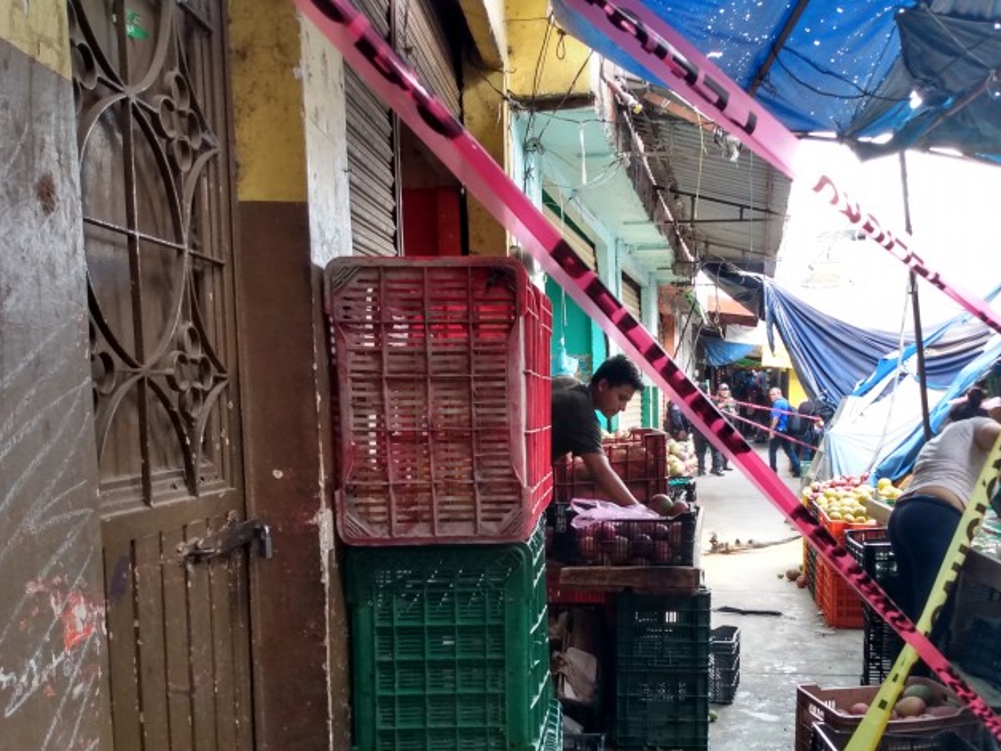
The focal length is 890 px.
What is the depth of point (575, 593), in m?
5.000
